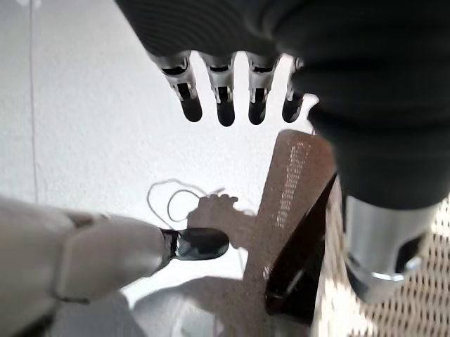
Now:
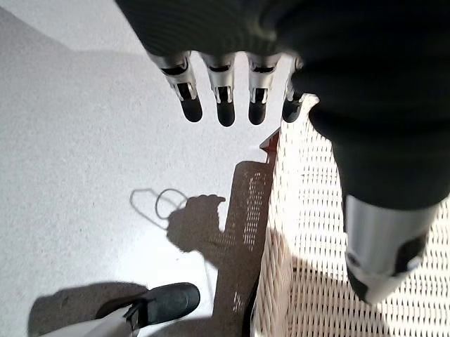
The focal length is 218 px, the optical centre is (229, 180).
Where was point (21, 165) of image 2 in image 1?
[84, 100]
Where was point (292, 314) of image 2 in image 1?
hidden
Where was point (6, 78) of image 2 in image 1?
[81, 25]
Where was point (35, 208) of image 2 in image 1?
[91, 139]
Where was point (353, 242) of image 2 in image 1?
on the gripper
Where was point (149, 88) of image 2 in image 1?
hidden
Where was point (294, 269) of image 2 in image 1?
hidden
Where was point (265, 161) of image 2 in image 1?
[310, 132]
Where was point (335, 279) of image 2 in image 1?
hidden
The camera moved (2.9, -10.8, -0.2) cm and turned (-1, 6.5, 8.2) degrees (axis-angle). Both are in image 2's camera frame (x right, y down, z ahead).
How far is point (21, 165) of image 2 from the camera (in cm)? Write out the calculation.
In image 1: (84, 100)
Lens distortion: small
With the camera's turn undone = (84, 100) rotated by (1, -6.5, -8.2) degrees = (33, 114)
Shift in y = 114 − 165 = -51 px
Pixels from centre = 114 − 180 = -66 px
Depth = (focal length × move down − pixels from centre × move ahead) ÷ shift = (218 × (-10.8) − (-66) × (-0.2)) ÷ (-51) = (-2354.4 − 13.2) ÷ (-51) = -2367.6 ÷ (-51) = 46.4 cm
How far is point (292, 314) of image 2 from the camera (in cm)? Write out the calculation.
In image 1: hidden, so can't triangulate
Depth by eye ≈ 20.7 cm
